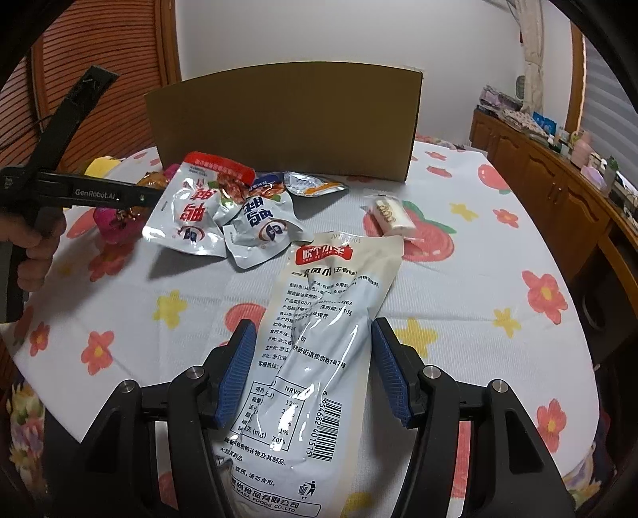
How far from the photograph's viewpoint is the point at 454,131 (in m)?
1.683

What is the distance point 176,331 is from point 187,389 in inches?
2.95

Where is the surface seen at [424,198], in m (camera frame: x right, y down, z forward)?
(0.115, -0.068, 0.227)

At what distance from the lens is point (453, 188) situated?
0.244m

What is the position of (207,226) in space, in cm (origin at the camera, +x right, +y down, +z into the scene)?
(-7.9, -2.9, 17.1)

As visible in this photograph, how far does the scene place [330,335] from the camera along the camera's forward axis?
0.350 feet

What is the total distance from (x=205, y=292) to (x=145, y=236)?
0.063 metres

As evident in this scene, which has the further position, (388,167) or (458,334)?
(388,167)

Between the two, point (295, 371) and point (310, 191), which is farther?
point (310, 191)

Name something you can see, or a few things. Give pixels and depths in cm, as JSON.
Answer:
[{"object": "small white bar", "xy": [393, 215], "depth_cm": 17.9}, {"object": "long pale pouch", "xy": [319, 339], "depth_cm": 10.6}]

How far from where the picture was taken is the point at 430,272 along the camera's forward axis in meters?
0.157

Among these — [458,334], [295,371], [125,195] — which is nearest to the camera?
[295,371]

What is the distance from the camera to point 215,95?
197 mm

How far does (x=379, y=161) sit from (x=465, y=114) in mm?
2178

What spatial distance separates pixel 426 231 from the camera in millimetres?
188

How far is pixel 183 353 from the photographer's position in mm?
117

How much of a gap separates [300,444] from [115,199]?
0.203 meters

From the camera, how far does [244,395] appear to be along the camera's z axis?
0.093 meters
